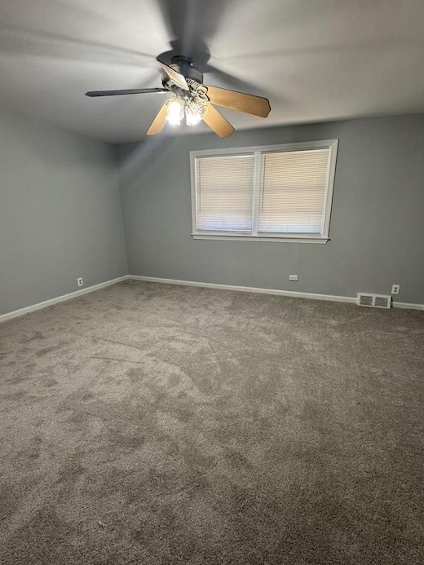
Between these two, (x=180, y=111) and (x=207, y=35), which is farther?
(x=180, y=111)

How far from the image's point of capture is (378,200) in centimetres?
329

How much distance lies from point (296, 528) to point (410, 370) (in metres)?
1.72

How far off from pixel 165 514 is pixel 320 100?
3.49 metres

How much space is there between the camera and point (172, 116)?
2105 mm

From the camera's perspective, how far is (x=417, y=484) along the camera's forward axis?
1.24 metres

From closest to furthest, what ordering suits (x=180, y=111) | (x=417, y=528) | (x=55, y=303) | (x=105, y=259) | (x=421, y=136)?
(x=417, y=528)
(x=180, y=111)
(x=421, y=136)
(x=55, y=303)
(x=105, y=259)

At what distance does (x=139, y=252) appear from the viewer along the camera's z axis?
4.92m

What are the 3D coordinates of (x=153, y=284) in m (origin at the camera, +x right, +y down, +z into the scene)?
(-1.04, 0.04, 4.77)

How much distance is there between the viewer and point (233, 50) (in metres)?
1.84

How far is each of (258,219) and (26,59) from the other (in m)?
2.87

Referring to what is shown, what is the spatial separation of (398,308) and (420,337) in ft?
2.79

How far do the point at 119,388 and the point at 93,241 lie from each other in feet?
9.86

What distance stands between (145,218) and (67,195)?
3.96 feet

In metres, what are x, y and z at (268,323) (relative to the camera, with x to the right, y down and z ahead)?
(0.69, 0.50, 3.10)

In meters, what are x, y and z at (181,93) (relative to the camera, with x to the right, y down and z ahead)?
(-0.22, -1.40, 2.01)

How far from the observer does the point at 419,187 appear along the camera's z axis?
3.09 m

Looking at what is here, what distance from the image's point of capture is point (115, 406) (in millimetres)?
1848

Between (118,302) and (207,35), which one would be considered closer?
(207,35)

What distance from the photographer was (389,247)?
335 centimetres

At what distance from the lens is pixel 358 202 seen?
338cm

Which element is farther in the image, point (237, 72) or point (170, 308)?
point (170, 308)

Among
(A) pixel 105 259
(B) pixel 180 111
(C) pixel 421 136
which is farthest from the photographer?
(A) pixel 105 259
